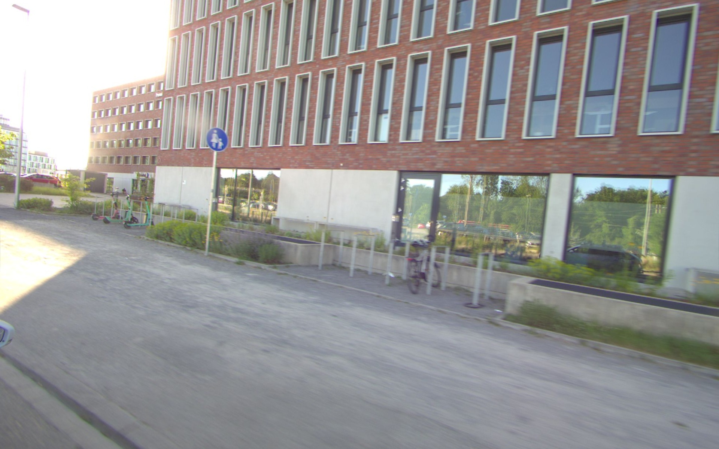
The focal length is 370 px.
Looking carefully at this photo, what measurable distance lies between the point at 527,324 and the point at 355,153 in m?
9.75

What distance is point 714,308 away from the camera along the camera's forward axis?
6163 mm

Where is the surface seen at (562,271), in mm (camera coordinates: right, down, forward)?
(4171, 725, 7662)

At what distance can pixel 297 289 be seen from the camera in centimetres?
691

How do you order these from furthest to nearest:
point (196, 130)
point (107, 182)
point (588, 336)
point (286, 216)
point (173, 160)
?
point (107, 182) → point (173, 160) → point (196, 130) → point (286, 216) → point (588, 336)

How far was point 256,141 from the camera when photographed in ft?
57.8

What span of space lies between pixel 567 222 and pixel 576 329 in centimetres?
526

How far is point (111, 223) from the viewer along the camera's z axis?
14425mm

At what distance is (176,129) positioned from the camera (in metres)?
21.2

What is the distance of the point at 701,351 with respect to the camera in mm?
4958

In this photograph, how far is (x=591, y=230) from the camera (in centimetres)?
995

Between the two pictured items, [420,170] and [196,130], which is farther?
[196,130]

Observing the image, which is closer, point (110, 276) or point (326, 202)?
point (110, 276)

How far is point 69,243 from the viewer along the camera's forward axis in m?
9.05

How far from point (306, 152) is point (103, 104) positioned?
262ft

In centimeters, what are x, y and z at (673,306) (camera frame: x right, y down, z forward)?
(501, 112, 594)

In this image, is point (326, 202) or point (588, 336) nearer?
point (588, 336)

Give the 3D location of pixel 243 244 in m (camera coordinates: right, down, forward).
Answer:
(-3.03, 0.25, 9.57)

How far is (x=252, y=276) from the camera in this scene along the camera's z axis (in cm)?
761

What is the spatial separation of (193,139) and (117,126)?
207ft

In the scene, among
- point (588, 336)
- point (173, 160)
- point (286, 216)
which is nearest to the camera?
point (588, 336)

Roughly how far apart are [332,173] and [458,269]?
25.1 ft

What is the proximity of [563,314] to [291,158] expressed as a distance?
12.6 meters
